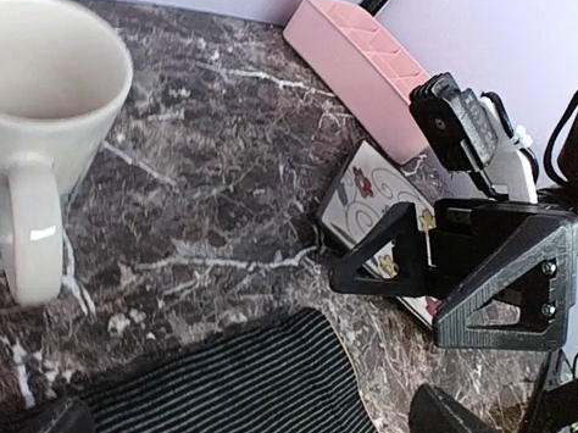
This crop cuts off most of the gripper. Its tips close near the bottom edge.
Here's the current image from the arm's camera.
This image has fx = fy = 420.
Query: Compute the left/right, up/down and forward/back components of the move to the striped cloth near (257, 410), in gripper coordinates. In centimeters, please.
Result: It's 1 centimeter to the right, 14 centimeters down and 11 centimeters forward.
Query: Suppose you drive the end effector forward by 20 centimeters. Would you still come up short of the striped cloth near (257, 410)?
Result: No
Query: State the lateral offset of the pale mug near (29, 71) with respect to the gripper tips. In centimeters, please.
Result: It's 11 centimeters to the left.
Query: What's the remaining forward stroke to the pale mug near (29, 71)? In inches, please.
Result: 5 inches ahead.
